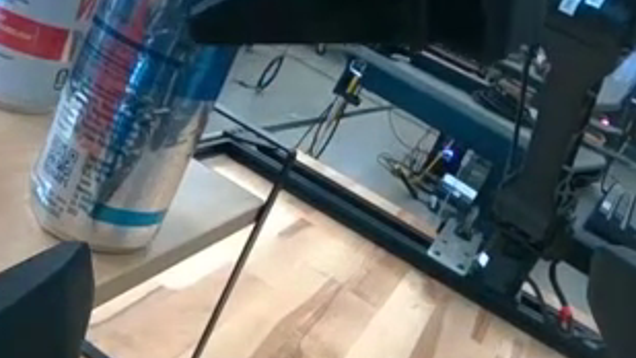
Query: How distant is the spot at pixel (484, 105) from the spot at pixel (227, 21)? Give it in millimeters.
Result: About 1105 mm.
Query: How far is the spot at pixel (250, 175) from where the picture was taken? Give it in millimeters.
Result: 823 mm.
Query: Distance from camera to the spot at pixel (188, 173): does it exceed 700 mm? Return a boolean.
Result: False
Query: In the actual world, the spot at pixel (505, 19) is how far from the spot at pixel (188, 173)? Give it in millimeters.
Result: Approximately 190 mm.
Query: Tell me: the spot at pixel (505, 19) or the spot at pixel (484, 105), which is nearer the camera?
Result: The nearer one is the spot at pixel (505, 19).
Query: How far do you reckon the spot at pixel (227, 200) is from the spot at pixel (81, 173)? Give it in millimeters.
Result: I'd say 122 mm.
